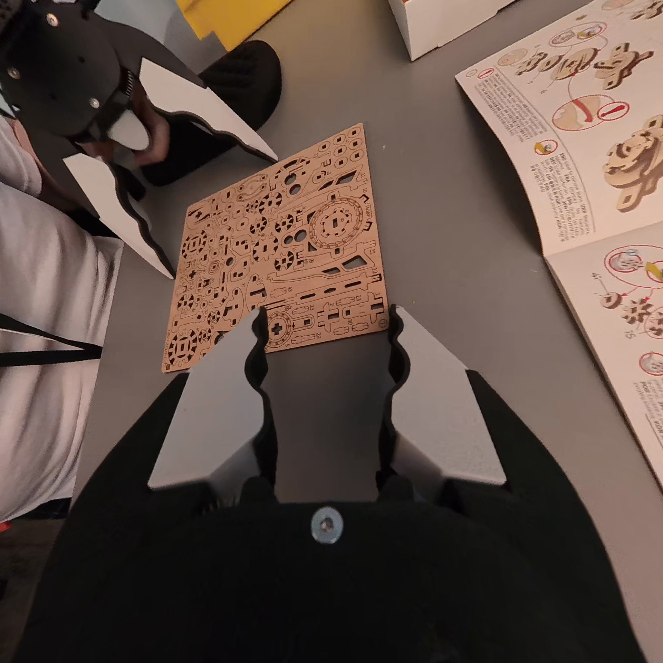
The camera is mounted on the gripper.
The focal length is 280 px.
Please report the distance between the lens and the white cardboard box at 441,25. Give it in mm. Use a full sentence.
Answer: The white cardboard box at 441,25 is at a depth of 189 millimetres.
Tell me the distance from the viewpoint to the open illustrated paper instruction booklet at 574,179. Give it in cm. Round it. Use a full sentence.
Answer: The open illustrated paper instruction booklet at 574,179 has a depth from the camera of 12 centimetres.
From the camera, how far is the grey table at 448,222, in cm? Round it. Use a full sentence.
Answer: The camera sees the grey table at 448,222 at a depth of 16 centimetres.
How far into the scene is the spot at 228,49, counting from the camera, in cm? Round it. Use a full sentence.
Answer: The distance between the lens and the spot at 228,49 is 33 centimetres.
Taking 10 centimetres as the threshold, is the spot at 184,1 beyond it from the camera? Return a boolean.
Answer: True
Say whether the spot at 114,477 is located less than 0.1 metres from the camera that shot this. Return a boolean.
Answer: True
